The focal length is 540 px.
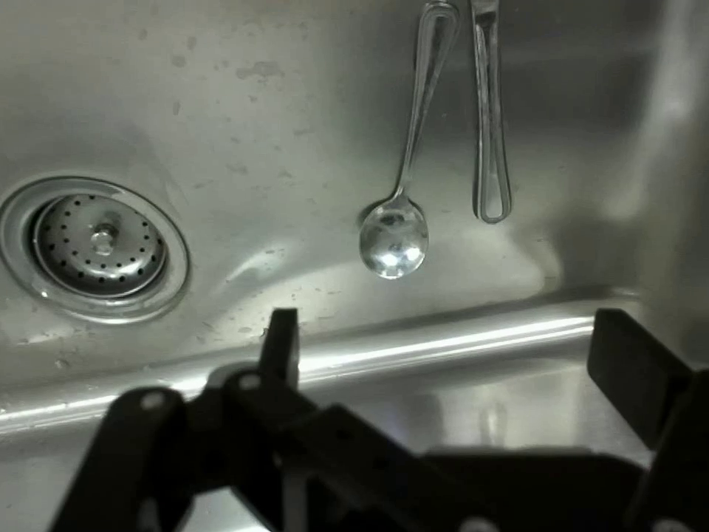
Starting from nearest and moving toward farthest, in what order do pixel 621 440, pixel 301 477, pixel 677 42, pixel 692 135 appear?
pixel 301 477
pixel 677 42
pixel 692 135
pixel 621 440

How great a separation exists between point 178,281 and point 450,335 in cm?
19.6

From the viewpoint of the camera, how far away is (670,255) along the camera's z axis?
14.12 inches

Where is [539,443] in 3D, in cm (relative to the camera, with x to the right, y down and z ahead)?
(12.7, 12.2, 37.5)

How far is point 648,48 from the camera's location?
282 millimetres

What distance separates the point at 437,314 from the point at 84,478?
1.066ft

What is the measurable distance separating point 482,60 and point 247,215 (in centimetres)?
15.9

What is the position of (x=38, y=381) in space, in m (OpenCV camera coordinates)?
(-0.232, 0.085, 0.392)

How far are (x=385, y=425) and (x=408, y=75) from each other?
23.5 cm

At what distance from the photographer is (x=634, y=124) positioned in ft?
1.013

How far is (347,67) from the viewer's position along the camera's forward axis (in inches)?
10.89

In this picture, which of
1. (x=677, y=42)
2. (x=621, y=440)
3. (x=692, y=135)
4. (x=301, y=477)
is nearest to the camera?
(x=301, y=477)

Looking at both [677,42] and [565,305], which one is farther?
[565,305]

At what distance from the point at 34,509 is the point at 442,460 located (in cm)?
36.9

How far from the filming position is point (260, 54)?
10.60 inches

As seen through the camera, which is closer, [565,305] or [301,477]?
[301,477]

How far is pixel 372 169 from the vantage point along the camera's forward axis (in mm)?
316

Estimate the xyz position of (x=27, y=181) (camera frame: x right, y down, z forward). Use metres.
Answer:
(-0.187, -0.048, 0.306)

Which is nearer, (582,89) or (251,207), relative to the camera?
(582,89)

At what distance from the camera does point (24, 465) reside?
380 millimetres

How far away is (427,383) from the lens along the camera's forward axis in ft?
1.288

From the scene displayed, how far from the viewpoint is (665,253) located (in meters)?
0.360
